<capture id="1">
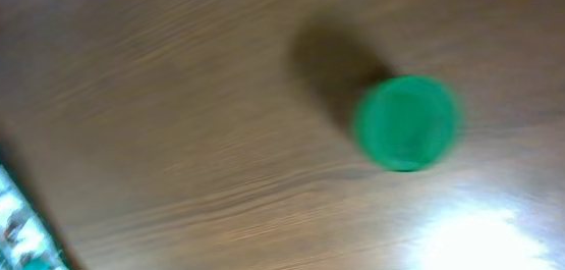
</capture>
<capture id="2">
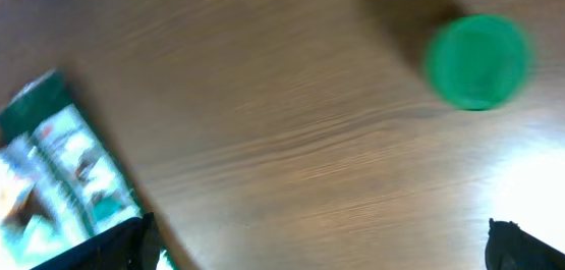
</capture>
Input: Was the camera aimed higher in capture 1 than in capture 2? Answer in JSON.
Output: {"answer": "yes"}
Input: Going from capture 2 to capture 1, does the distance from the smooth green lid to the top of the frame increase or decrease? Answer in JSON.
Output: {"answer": "increase"}
